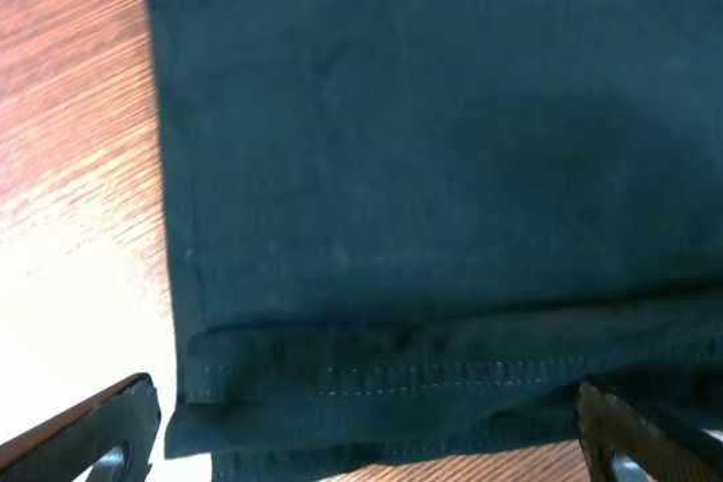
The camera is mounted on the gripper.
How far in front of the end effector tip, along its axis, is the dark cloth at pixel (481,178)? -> roughly 3.5 inches
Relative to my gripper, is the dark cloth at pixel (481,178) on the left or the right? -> right
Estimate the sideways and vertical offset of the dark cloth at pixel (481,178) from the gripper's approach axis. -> right 1.7 inches, then up 0.8 inches
